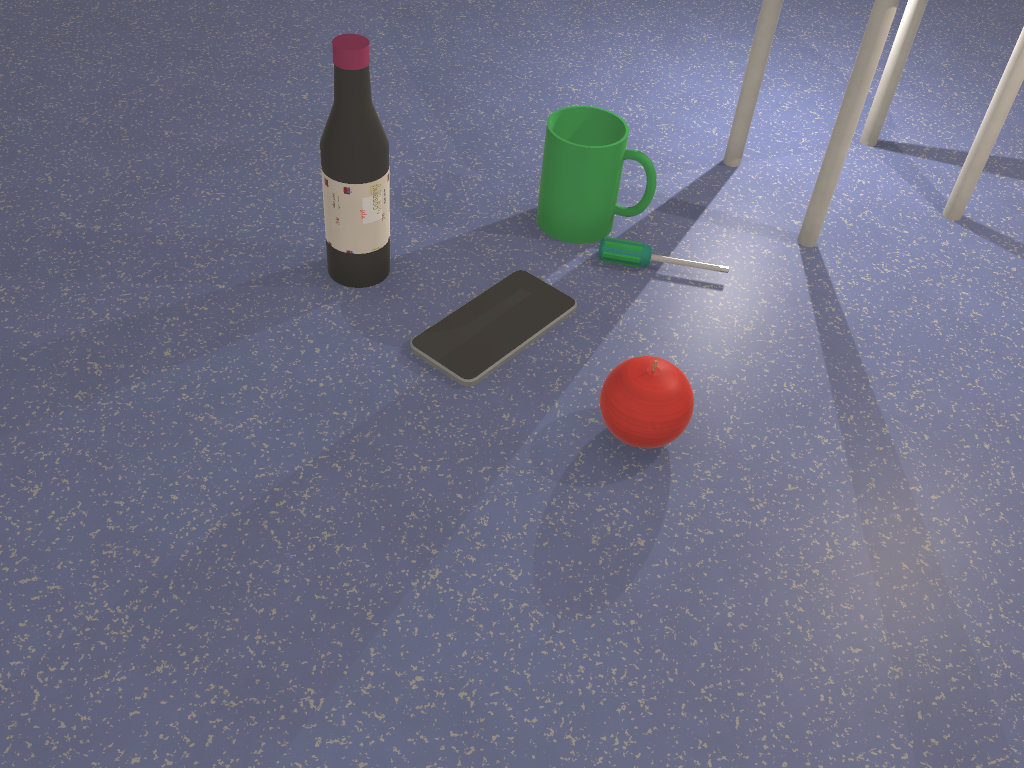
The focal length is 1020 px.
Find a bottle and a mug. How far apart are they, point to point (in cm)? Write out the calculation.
Bottle: at (355, 172), depth ≈ 88.3 cm
Mug: at (586, 174), depth ≈ 99.1 cm
Gap across the image ≈ 20.8 cm
Depth gap = 99.1 - 88.3 = 10.8 cm
Straight-line distance = sqrt(gap across the image^2 + depth gap^2) = sqrt(20.8^2 + 10.8^2) = 23.4 cm
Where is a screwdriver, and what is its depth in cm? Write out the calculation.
Position in the image: (643, 255)
Edges: (599, 248), (728, 269)
Size in the image = sqrt((728 - 599)^2 + (269 - 248)^2) = 131 px
Real size ≈ 13.0 cm
Depth = focal length * real size / size in the image = 1020 * 13.0 / 131 = 101.2 cm
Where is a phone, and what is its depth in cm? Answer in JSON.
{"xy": [492, 327], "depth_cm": 93.1}
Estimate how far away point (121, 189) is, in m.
1.058
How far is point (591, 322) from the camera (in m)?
0.959
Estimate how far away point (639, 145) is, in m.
1.199
